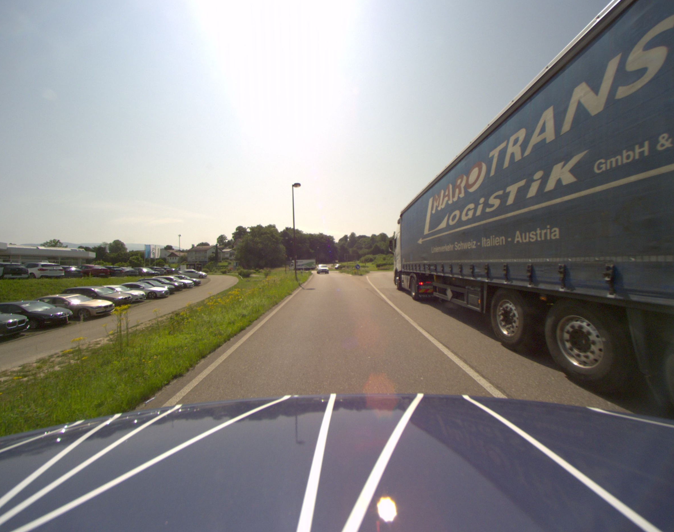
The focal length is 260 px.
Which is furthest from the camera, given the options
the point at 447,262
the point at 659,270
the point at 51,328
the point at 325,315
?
the point at 51,328

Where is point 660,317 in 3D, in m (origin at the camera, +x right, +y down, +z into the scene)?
(2.66, 0.42, 2.16)

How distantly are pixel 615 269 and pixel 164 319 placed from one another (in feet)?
65.6

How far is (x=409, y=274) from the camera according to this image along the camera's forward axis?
10.5m

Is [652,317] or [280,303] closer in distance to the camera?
[652,317]

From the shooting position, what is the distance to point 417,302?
10338 millimetres

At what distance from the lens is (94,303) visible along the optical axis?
690 inches

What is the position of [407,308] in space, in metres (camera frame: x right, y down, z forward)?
(2.44, 1.50, 9.07)

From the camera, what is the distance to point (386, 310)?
8674mm

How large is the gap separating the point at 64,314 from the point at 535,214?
73.9ft

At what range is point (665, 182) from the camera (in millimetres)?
2098

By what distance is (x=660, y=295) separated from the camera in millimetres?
2136

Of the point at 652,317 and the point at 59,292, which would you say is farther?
the point at 59,292

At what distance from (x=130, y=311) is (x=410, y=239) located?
839 inches

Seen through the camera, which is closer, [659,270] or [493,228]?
[659,270]

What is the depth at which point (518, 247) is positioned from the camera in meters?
3.88

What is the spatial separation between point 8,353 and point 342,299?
47.2 feet

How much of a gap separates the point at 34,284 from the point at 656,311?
3228 centimetres

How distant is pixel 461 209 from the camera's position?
577 centimetres

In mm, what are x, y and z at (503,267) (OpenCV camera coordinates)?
(2730, 27, 4259)

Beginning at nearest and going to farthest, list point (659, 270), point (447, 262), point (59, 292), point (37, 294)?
point (659, 270) < point (447, 262) < point (37, 294) < point (59, 292)

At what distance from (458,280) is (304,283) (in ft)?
53.1

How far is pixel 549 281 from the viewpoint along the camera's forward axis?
10.9ft
